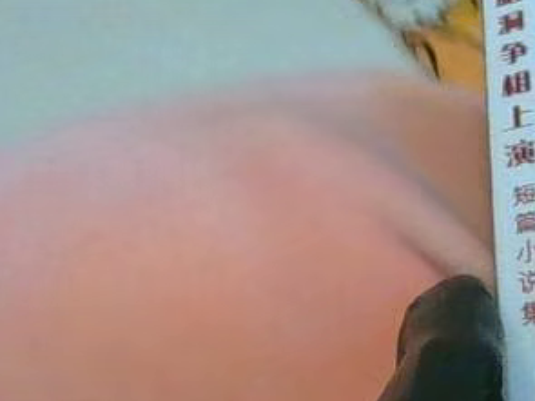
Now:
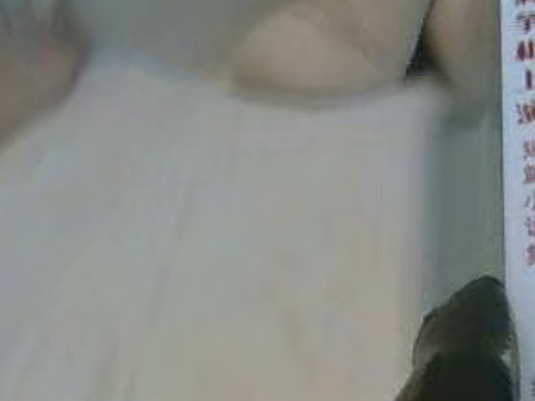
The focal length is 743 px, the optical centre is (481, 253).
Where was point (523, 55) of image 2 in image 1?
moved
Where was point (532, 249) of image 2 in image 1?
moved
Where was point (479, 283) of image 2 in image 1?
on the gripper
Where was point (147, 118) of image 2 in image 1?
out of view
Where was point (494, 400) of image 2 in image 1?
on the gripper
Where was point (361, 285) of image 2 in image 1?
out of view
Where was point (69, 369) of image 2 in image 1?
out of view
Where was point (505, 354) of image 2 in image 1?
on the gripper
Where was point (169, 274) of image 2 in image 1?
out of view
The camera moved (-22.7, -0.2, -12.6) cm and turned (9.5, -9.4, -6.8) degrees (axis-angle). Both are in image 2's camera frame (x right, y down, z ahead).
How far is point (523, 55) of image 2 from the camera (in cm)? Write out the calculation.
In image 1: it moved, so can't triangulate
Depth by eye: about 10.6 cm
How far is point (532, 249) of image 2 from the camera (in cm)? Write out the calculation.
In image 1: it moved, so can't triangulate
Depth by eye: about 9.6 cm
